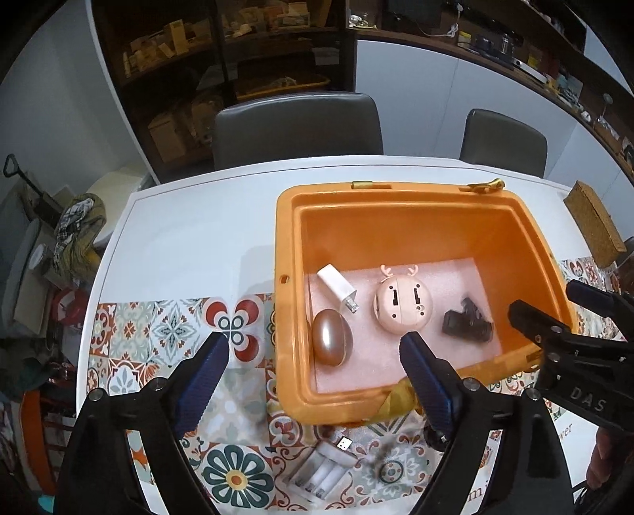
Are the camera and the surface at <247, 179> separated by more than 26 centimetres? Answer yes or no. yes
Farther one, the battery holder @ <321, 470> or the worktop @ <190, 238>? the worktop
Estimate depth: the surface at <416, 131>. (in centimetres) 78.5 centimetres
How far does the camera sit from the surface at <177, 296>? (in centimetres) 32.5 centimetres
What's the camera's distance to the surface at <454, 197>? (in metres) 0.217 metres
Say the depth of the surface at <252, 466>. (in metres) 0.210 metres
